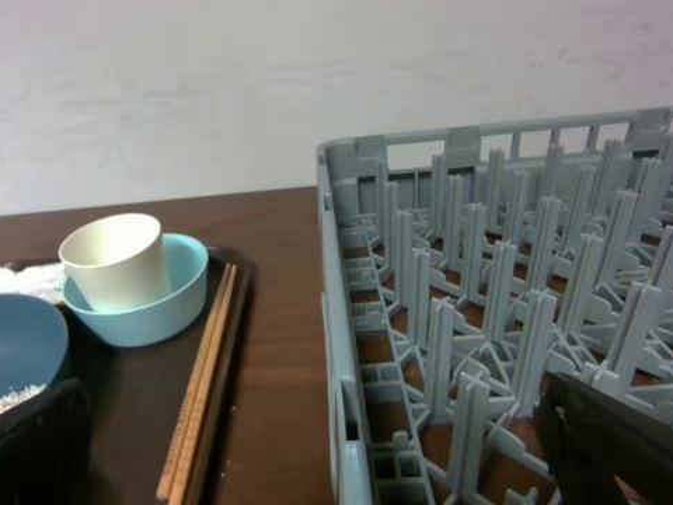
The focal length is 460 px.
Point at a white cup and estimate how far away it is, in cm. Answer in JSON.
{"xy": [129, 233], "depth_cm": 36.5}
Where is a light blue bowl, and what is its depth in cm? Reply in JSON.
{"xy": [138, 327], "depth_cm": 34.5}
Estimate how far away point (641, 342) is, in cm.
24.6
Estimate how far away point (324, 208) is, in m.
0.327
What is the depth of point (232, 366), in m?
0.341
